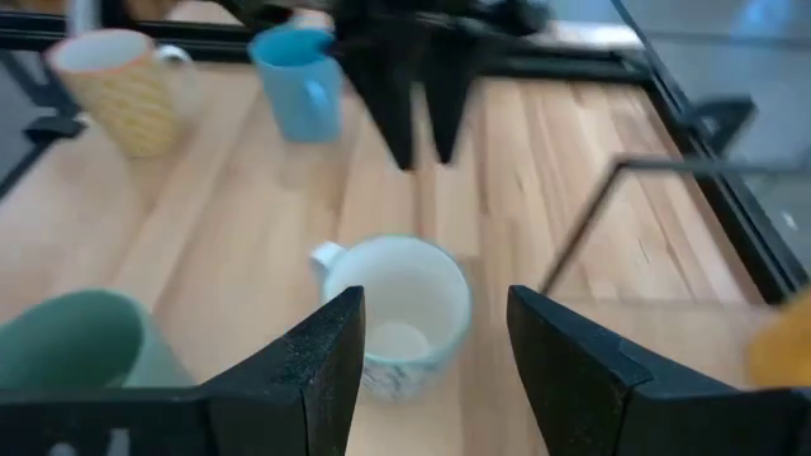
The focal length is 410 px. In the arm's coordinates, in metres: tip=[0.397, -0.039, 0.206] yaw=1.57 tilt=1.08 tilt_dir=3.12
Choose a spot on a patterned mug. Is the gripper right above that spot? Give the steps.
Patterned mug: at (108, 62)
Spot straight below the gripper: below the picture
Offset right in the picture: about -0.288 m
Offset up in the picture: about 0.316 m
Picture right, in the arm's axes = (cos(yaw), sin(yaw)) = (cos(1.57), sin(1.57)) = (0.001, 1.000)
Picture up, in the arm's axes = (-sin(yaw), cos(yaw)) = (-1.000, 0.001)
Move = offset right * picture right + offset up * picture up = -0.288 * (0.001, 1.000) + 0.316 * (-1.000, 0.001) = (-0.316, -0.288) m
Target = tip + move = (0.397, -0.039) + (-0.316, -0.288) = (0.081, -0.327) m
Distance to move = sqrt((-0.316)^2 + (-0.288)^2) = 0.428 m
Lined up (within 0.02 m)? 0.428 >= 0.02, so no
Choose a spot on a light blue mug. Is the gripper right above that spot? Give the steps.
Light blue mug: at (299, 71)
Spot straight below the gripper: below the picture
Offset right in the picture: about -0.107 m
Offset up in the picture: about 0.316 m
Picture right, in the arm's axes = (cos(yaw), sin(yaw)) = (cos(1.57), sin(1.57)) = (0.001, 1.000)
Picture up, in the arm's axes = (-sin(yaw), cos(yaw)) = (-1.000, 0.001)
Move = offset right * picture right + offset up * picture up = -0.107 * (0.001, 1.000) + 0.316 * (-1.000, 0.001) = (-0.316, -0.107) m
Target = tip + move = (0.397, -0.039) + (-0.316, -0.107) = (0.081, -0.146) m
Distance to move = sqrt((-0.316)^2 + (-0.107)^2) = 0.334 m
Lined up (within 0.02 m)? 0.334 >= 0.02, so no
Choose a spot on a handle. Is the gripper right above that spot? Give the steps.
Handle: at (167, 52)
Spot straight below the gripper: below the picture
Offset right in the picture: about -0.248 m
Offset up in the picture: about 0.353 m
Picture right, in the arm's axes = (cos(yaw), sin(yaw)) = (cos(1.57), sin(1.57)) = (0.001, 1.000)
Picture up, in the arm's axes = (-sin(yaw), cos(yaw)) = (-1.000, 0.001)
Move = offset right * picture right + offset up * picture up = -0.248 * (0.001, 1.000) + 0.353 * (-1.000, 0.001) = (-0.353, -0.248) m
Target = tip + move = (0.397, -0.039) + (-0.353, -0.248) = (0.044, -0.287) m
Distance to move = sqrt((-0.353)^2 + (-0.248)^2) = 0.431 m
Lined up (within 0.02 m)? 0.431 >= 0.02, so no
